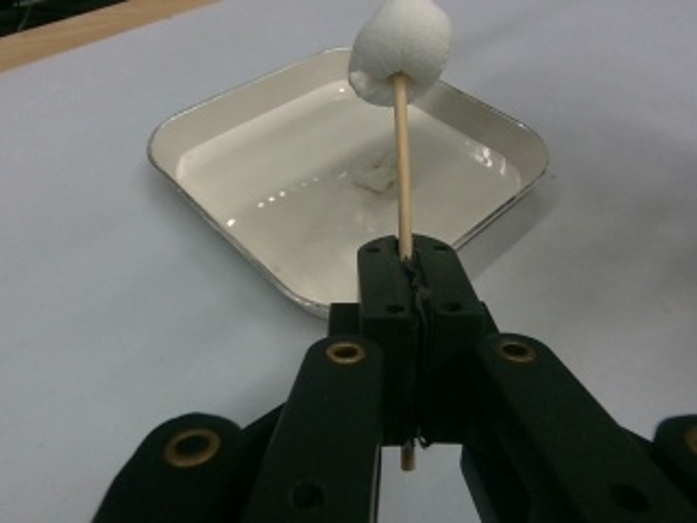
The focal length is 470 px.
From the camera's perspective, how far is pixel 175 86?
0.938 feet

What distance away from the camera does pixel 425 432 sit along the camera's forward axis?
3.23 inches

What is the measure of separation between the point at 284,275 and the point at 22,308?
0.336 feet

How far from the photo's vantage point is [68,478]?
146 mm

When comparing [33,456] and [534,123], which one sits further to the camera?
[534,123]

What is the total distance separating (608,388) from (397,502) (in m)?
0.086

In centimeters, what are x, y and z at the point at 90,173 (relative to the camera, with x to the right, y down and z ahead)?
(-12.8, -4.4, 23.5)

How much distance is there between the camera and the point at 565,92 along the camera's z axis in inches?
11.33

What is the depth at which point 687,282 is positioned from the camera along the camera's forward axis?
198 millimetres

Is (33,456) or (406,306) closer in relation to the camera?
(406,306)

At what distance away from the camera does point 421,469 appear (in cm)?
14.9

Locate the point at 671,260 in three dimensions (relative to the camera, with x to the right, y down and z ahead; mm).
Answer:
(143, 0, 205)

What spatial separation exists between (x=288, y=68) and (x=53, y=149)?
0.432ft

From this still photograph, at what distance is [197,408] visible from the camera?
16.0cm

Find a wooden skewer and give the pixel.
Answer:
(401, 164)

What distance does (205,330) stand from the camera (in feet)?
0.590

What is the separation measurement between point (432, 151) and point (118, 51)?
0.221 meters

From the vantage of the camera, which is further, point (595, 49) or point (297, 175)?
point (595, 49)
